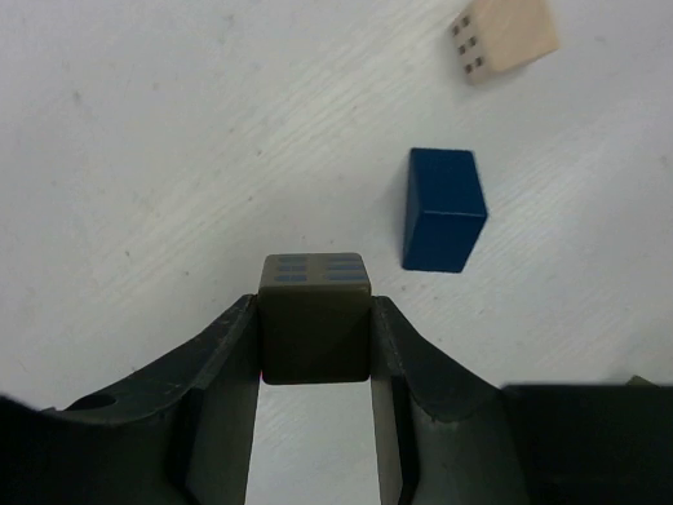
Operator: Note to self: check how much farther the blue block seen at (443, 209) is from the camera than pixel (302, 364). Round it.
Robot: 6cm
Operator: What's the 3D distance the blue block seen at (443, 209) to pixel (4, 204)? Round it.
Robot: 19cm
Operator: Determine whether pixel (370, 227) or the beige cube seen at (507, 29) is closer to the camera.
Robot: the beige cube seen at (507, 29)
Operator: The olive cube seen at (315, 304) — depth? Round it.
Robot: 14cm
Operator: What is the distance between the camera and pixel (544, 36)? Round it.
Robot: 20cm
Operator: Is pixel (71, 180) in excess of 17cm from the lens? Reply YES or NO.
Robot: YES
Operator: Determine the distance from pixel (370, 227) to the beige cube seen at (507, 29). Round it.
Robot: 10cm
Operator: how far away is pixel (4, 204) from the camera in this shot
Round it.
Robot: 22cm
